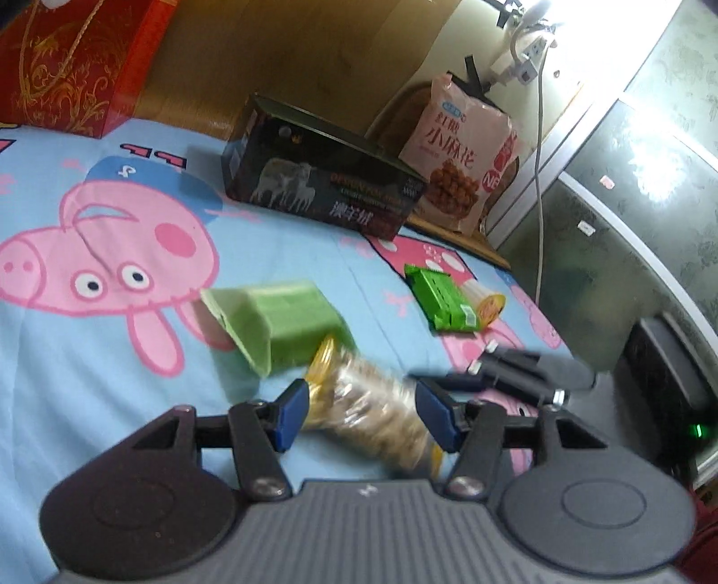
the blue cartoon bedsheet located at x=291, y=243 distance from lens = 263 mm.
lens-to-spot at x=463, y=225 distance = 567 mm.
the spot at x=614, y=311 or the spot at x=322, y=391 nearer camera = The spot at x=322, y=391.
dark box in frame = True.
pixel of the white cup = Not visible.
